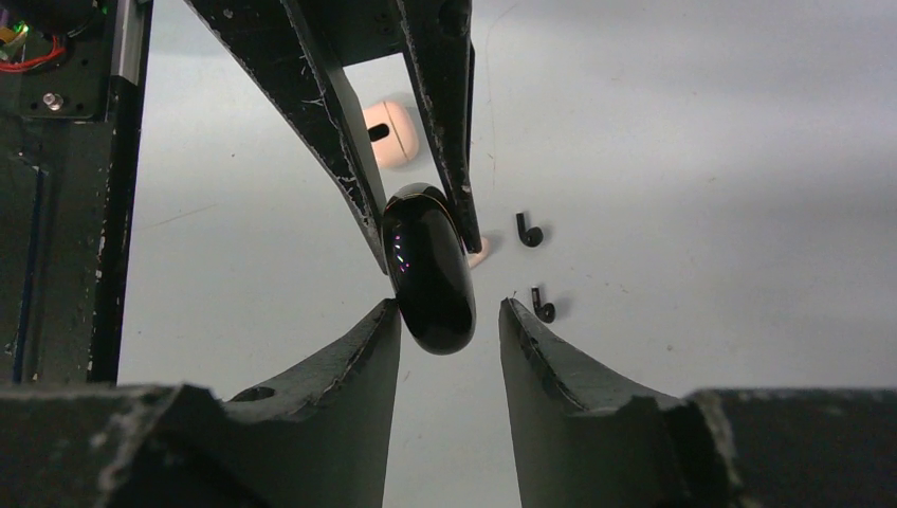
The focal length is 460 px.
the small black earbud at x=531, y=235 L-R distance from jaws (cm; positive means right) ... +6.4
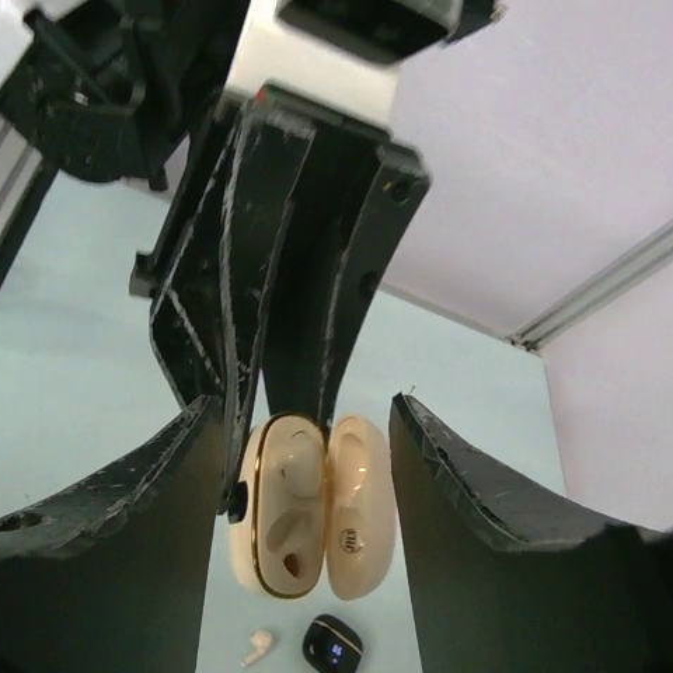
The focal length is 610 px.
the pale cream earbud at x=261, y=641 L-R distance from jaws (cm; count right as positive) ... -4.0
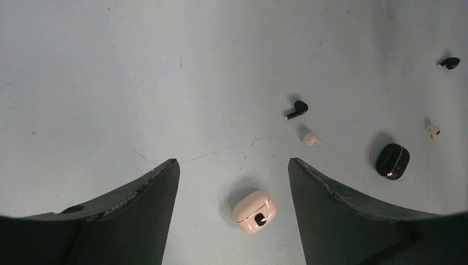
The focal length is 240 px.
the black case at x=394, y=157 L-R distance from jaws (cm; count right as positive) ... +23.3
